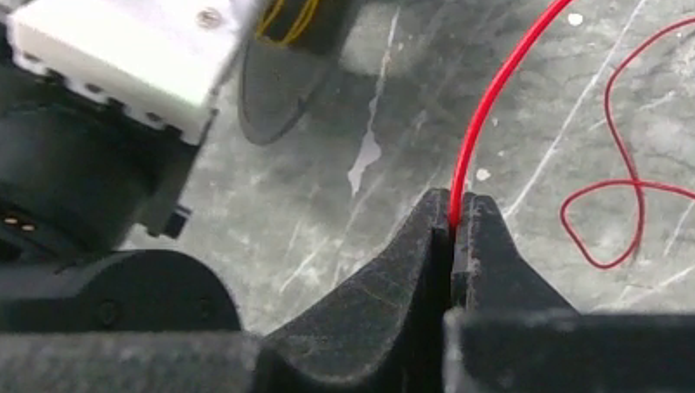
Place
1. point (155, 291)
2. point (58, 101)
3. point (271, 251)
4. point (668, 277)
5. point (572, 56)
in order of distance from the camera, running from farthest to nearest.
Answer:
point (271, 251) → point (572, 56) → point (668, 277) → point (58, 101) → point (155, 291)

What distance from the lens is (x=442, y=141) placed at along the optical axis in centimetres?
41.6

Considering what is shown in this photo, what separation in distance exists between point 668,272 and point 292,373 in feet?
1.059

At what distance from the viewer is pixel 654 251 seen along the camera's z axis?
0.333 m

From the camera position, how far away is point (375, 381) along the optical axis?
53 mm

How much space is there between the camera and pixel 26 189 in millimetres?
247

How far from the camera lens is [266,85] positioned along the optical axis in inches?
16.82

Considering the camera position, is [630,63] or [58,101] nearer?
[58,101]

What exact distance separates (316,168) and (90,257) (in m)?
0.283

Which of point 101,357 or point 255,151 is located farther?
point 255,151

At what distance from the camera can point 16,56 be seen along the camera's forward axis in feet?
0.837

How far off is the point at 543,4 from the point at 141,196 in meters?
0.224

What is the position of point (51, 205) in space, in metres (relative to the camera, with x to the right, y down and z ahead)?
(-0.087, 0.002, 0.249)

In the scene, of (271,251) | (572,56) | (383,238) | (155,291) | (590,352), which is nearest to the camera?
(590,352)

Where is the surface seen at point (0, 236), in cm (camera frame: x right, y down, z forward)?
(-9.6, 1.0, 23.7)

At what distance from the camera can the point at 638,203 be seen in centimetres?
33.9

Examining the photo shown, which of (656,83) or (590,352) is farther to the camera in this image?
(656,83)

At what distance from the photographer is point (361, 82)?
45.9cm

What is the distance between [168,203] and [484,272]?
217 mm

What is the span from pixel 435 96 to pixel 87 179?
215 millimetres

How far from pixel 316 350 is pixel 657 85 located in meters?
0.304

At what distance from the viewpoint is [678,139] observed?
1.076 feet

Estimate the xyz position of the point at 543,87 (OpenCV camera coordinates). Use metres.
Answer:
(0.101, -0.056, 0.377)
